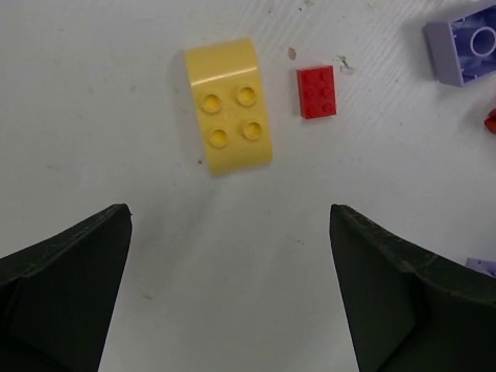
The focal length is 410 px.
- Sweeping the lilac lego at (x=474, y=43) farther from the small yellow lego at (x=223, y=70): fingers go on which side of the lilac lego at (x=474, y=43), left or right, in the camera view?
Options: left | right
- left
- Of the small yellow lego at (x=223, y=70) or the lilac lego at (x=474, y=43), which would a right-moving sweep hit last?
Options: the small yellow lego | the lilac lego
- the lilac lego
